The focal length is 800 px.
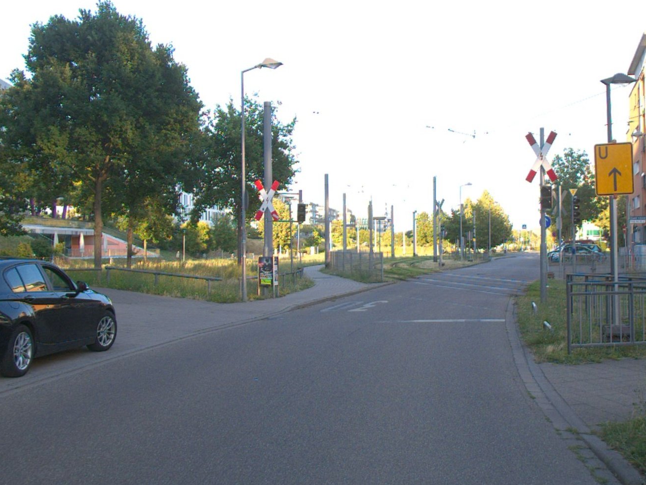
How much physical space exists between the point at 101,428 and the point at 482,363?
5.83 meters

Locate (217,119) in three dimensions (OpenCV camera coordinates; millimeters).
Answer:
(-6427, -7153, 48799)

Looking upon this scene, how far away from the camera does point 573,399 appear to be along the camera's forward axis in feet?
27.4

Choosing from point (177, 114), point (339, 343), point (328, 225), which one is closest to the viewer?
point (339, 343)

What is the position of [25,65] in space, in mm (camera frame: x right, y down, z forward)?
(-12024, -6827, 32723)

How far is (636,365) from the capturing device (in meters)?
10.4

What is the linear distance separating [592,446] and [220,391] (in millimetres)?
4312

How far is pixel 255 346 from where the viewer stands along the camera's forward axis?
13857 mm

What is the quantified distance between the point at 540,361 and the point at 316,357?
3358 mm

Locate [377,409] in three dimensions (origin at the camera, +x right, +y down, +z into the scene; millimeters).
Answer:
(549, 1587, 7929)

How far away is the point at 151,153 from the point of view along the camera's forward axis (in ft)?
108

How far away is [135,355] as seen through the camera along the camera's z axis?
42.1ft

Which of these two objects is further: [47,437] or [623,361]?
[623,361]

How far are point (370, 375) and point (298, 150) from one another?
39.4 m

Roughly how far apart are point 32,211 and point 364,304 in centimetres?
2080

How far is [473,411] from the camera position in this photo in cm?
789

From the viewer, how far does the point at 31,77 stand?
32506 millimetres

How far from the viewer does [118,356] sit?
12.7m

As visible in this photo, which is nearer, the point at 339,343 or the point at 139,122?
the point at 339,343

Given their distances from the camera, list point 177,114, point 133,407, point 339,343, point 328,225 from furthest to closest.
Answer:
point 328,225, point 177,114, point 339,343, point 133,407

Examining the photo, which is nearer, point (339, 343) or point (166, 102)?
point (339, 343)

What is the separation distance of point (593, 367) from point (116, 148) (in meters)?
25.8

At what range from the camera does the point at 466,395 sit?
8801mm
